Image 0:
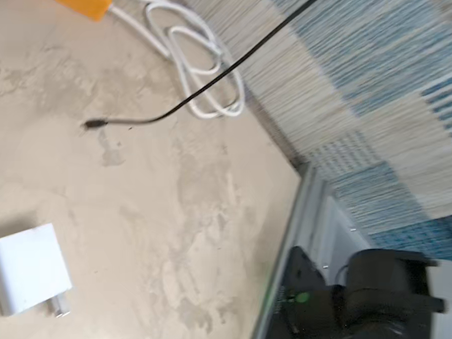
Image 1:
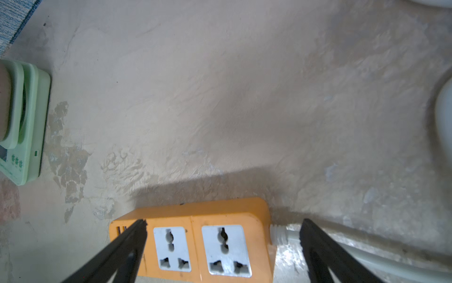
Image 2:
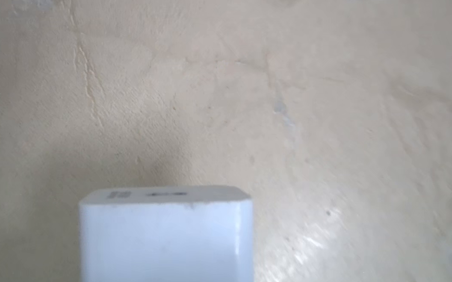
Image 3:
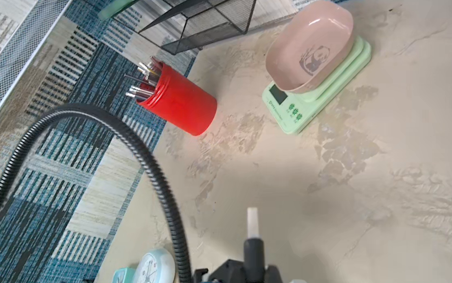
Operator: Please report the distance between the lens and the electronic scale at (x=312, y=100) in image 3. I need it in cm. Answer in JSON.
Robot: {"value_cm": 42.2}
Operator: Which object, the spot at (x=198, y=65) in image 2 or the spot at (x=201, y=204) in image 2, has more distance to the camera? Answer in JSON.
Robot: {"value": "spot at (x=198, y=65) in image 2"}
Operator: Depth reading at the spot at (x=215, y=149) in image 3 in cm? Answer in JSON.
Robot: {"value_cm": 62.3}
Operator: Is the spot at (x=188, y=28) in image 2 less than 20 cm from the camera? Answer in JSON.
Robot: {"value": true}
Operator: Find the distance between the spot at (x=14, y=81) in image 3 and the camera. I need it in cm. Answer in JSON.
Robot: {"value_cm": 68.4}
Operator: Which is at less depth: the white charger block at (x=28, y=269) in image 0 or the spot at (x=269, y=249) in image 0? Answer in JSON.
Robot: {"value": "white charger block at (x=28, y=269) in image 0"}
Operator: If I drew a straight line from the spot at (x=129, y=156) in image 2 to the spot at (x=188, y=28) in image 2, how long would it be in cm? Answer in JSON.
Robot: {"value_cm": 6.5}
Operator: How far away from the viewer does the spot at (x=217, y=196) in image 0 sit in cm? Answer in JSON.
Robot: {"value_cm": 47.0}
